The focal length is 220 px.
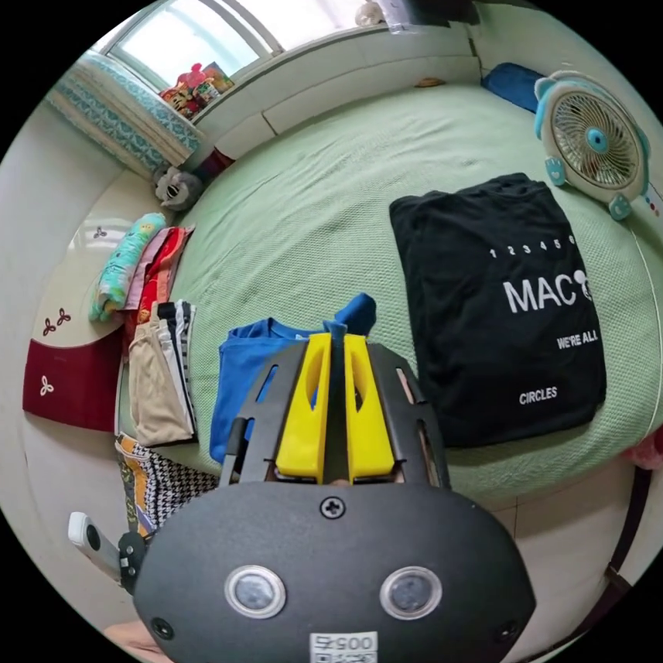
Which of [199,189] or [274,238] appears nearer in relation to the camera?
[274,238]

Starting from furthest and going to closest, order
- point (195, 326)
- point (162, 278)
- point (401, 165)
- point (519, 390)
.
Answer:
point (162, 278), point (195, 326), point (401, 165), point (519, 390)

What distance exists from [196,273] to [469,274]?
856 mm

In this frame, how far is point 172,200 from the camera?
41.27 inches

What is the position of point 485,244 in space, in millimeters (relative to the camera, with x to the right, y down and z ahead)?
(204, -121, 234)

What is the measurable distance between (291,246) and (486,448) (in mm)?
539

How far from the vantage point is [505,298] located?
8.30 inches

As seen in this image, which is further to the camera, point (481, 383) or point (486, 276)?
point (486, 276)

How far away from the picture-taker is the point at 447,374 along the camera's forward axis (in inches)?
8.85

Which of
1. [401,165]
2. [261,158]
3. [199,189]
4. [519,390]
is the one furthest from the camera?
[199,189]

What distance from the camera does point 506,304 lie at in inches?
8.23

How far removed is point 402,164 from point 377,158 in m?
0.106

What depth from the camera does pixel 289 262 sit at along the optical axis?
47.9cm

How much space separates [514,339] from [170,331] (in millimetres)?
727

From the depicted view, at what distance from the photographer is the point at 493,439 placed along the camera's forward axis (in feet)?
0.619

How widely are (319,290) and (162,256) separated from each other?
0.902 metres

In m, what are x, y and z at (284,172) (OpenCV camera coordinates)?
(-0.191, -0.622, 0.717)

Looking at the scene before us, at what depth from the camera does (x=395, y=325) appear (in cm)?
32.4

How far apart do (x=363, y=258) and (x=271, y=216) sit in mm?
383

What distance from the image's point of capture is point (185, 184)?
1014 millimetres

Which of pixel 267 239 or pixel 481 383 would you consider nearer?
pixel 481 383

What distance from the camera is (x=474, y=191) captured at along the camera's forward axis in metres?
0.260

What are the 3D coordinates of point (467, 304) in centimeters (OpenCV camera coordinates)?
(16.2, -3.4, 22.8)
